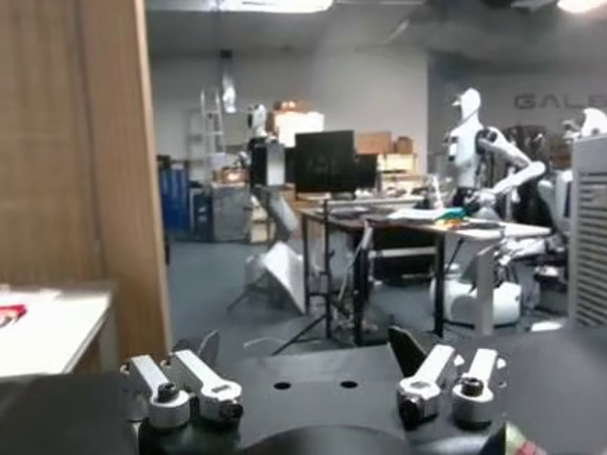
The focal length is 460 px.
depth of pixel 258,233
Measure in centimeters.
634.4 centimeters or so.
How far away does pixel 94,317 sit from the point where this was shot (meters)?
Roughly 0.912 meters from the viewpoint.
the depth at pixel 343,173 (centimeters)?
235.5 centimeters.
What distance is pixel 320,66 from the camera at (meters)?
7.933 meters, roughly.
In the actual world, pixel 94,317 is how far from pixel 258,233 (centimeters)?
About 543.7 centimeters, straight-line.
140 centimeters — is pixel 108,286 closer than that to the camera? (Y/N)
Y.
